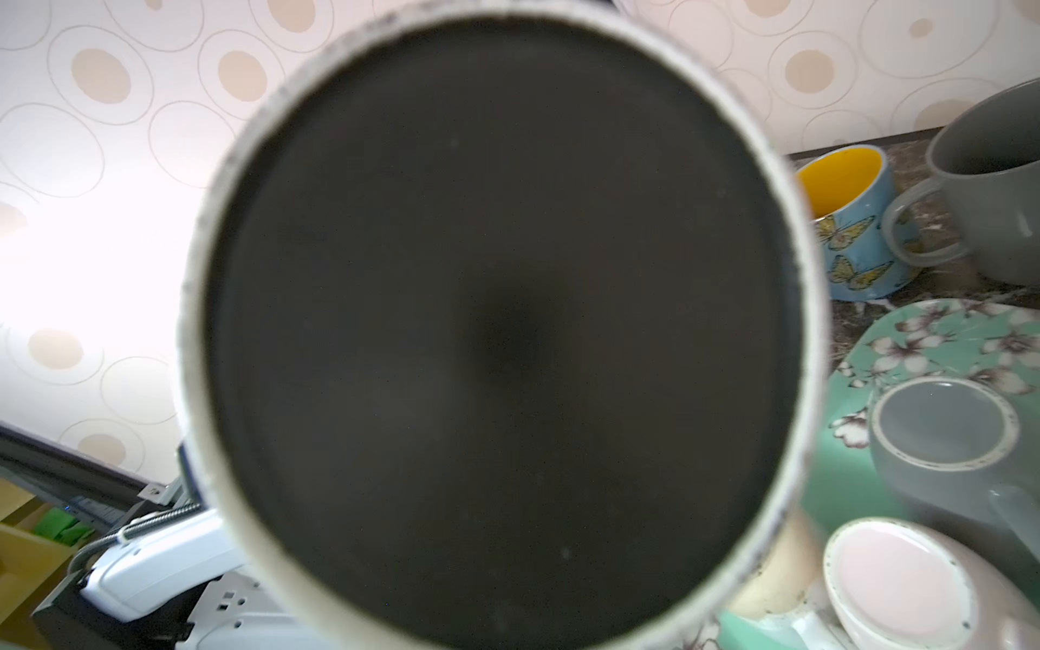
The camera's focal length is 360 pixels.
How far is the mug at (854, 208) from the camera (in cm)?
31.6
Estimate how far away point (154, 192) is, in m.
0.497
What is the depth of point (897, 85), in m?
0.417
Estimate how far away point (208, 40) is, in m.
0.477
